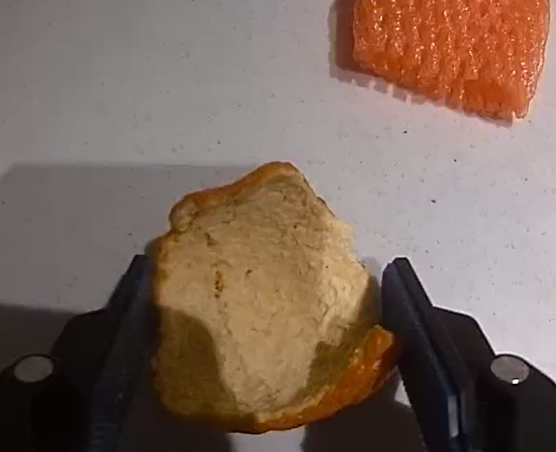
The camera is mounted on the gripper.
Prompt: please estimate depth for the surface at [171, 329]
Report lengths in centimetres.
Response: 11.0 centimetres

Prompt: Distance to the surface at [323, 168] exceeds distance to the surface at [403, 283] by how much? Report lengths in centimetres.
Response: 4.0 centimetres

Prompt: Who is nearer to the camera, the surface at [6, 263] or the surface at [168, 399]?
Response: the surface at [168, 399]

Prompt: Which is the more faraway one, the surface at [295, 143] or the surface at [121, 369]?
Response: the surface at [295, 143]

